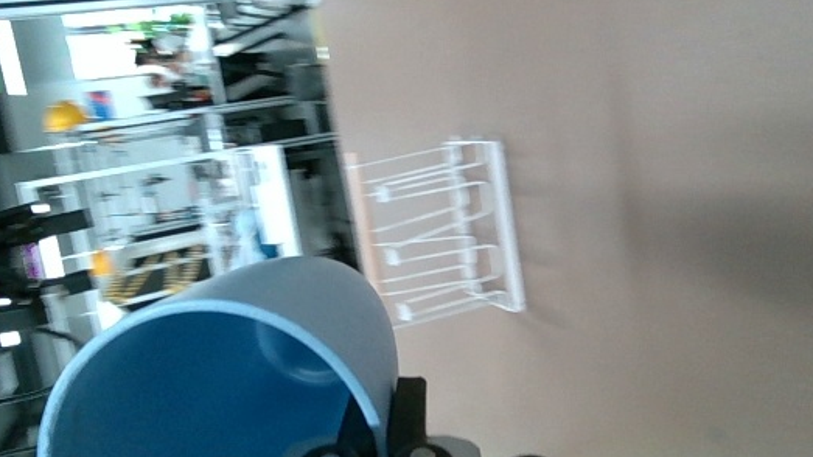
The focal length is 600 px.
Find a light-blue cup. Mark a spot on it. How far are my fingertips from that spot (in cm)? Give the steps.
Where the fingertips would meet: at (390, 409), depth: about 16.4 cm
Light-blue cup: at (241, 370), depth: about 20.8 cm
Forward = object depth - fingertip depth = 20.8 - 16.4 = 4.4 cm
Right of the fingertips: about -5.4 cm
Down from the fingertips: about 0.3 cm
Straight-line distance = sqrt(forward^2 + right^2 + down^2) = sqrt(4.4^2 + (-5.4)^2 + 0.3^2) = 7.0 cm
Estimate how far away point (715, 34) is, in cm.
44.6
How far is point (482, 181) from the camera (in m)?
0.82
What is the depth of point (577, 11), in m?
0.58
